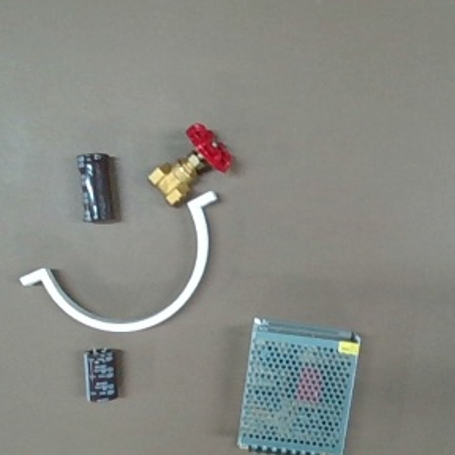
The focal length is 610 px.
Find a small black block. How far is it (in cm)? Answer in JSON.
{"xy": [103, 375], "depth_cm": 58.2}
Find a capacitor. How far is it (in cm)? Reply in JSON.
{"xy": [94, 187], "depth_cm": 56.0}
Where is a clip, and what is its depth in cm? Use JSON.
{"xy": [133, 324], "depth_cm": 57.6}
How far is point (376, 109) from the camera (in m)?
0.58
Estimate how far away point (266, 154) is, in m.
0.58
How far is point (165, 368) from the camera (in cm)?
60.4
